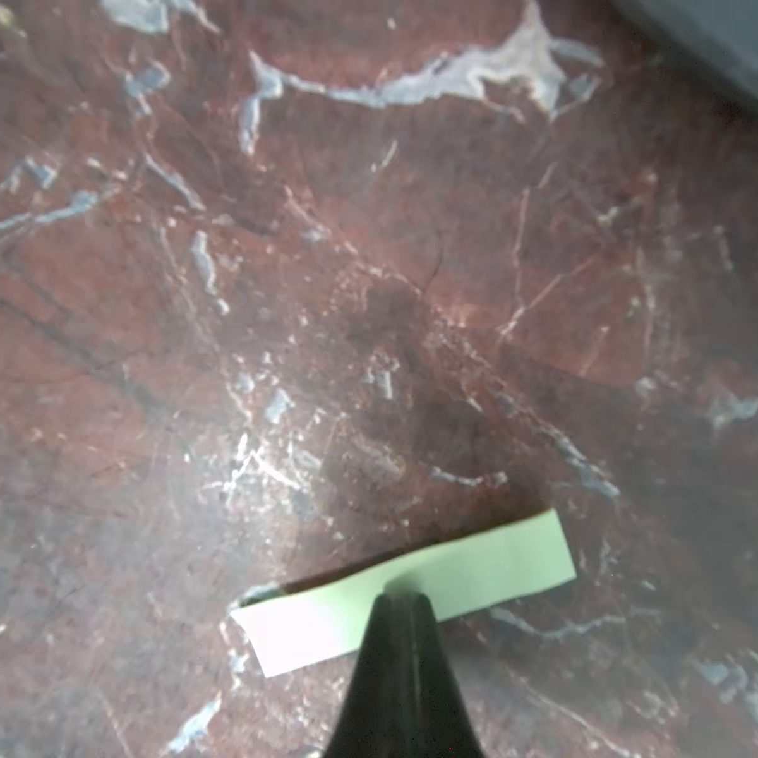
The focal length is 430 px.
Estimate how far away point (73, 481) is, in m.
0.098
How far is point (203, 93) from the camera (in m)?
0.081
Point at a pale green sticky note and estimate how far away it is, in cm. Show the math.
Pixel: (511, 561)
Edges: (251, 643), (566, 542)
Size in pixels = sqrt((566 - 251)^2 + (643 - 542)^2) = 331 px
Real size ≈ 7.7 cm
Distance = focal length * real size / size in pixels = 430 * 7.7 / 331 = 10.0 cm
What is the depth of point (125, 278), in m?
0.088
